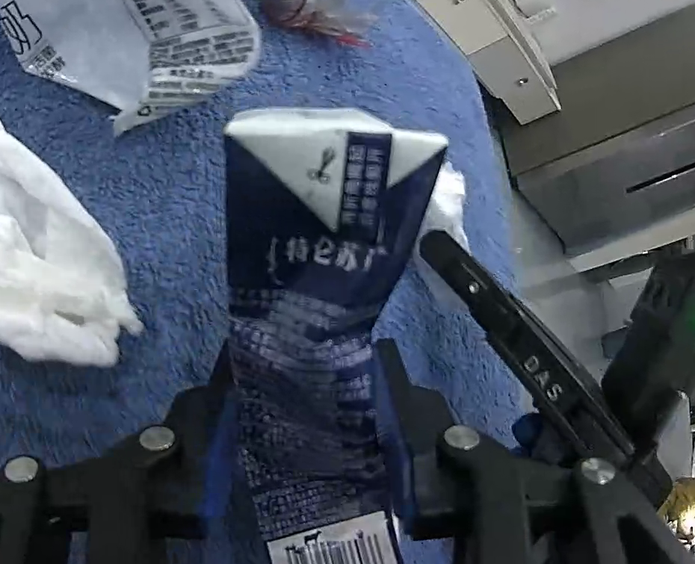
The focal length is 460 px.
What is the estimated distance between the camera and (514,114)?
2.021 meters

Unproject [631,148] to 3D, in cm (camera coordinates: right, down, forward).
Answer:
(130.0, -55.8, 172.3)

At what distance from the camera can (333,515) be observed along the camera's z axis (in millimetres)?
116

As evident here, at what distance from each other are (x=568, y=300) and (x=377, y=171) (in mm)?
2835

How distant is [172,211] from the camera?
0.495 ft

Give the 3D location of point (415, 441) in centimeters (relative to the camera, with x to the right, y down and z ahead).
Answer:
(1.3, 3.1, 8.5)

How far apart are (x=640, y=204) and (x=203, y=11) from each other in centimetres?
269.2

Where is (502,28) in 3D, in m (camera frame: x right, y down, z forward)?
(0.633, -0.973, 1.531)

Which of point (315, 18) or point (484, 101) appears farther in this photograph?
point (484, 101)

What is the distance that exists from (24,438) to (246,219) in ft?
0.297

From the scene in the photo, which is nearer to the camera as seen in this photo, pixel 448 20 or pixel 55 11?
pixel 55 11

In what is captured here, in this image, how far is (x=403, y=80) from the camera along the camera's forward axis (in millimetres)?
324

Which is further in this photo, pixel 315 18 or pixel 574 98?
pixel 574 98

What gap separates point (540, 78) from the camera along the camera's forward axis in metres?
1.781

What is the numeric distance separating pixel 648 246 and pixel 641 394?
3058mm

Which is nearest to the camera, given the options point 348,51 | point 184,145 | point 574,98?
point 184,145

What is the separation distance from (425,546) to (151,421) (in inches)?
6.76

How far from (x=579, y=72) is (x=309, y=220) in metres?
2.433

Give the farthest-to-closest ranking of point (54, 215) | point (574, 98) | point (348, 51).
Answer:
point (574, 98) → point (348, 51) → point (54, 215)

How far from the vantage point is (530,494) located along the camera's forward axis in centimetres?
7.2

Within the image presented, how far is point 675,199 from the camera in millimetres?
2122

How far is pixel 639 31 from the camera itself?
1711 mm

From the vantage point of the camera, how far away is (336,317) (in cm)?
9.1
